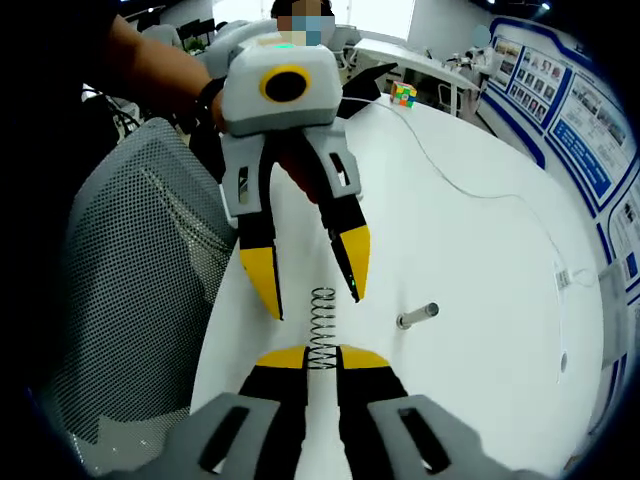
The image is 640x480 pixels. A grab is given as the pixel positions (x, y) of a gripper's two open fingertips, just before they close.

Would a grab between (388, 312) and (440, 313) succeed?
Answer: Yes

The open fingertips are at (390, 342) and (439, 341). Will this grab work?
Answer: No

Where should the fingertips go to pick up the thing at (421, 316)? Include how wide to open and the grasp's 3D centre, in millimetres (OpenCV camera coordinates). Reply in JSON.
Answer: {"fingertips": [[410, 337], [421, 297]], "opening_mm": 40, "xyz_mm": [82, 62, 167]}

